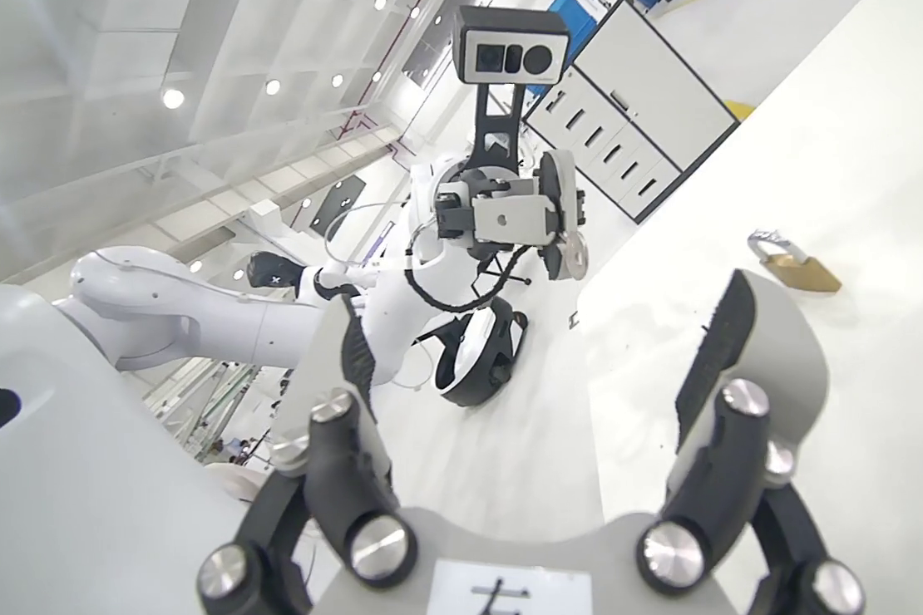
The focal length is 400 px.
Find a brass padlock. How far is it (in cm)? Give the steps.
Location: (800, 271)
Opposite edges: (750, 237), (831, 293)
Apparent span = sqrt((831 - 750)**2 + (293 - 237)**2) = 98 px
Physical span ~ 6.3 cm
Distance = focal length * physical span / apparent span = 400 * 6.3 / 98 = 25.7 cm
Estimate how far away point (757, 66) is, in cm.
212.5
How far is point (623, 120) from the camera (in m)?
1.761
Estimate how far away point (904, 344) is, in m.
0.207
